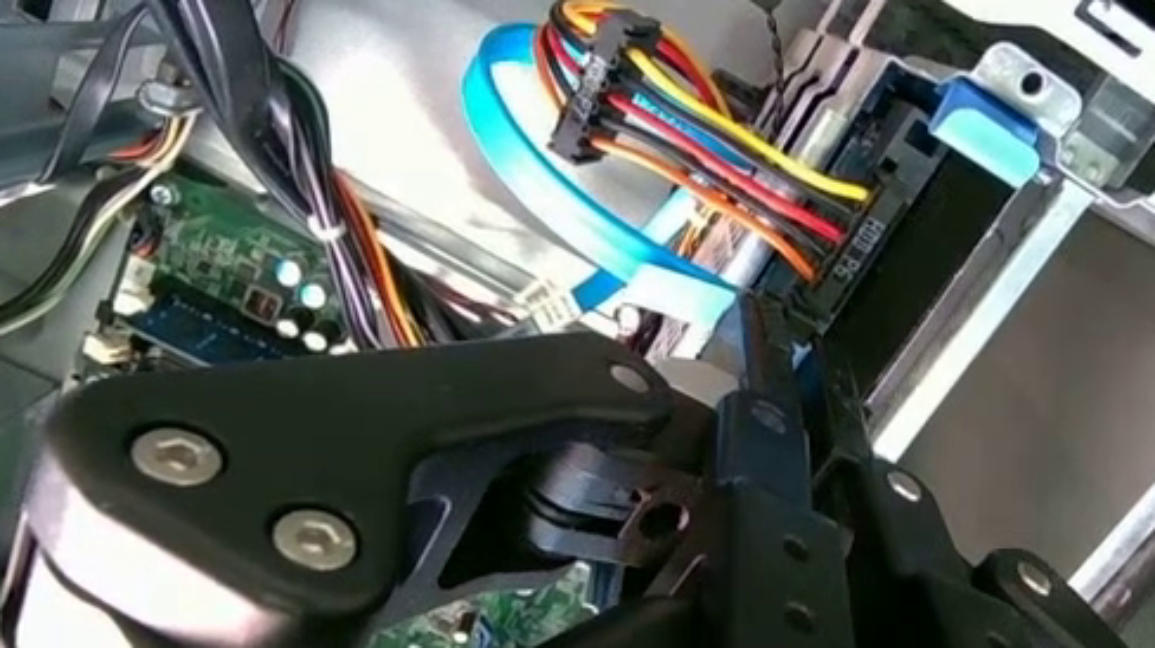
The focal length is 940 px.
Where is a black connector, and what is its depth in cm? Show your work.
Pixel: (626, 31)
Edge pixels: (564, 159), (636, 16)
Size in pixels = √((636 − 564)² + (159 − 16)²) = 160 px
Real size ≈ 2.4 cm
Distance from the camera = focal length × real size ÷ size in pixels = 940 × 2.4 ÷ 160 = 14.1 cm
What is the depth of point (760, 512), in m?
0.097
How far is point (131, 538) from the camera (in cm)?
6.4
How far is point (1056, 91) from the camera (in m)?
0.138
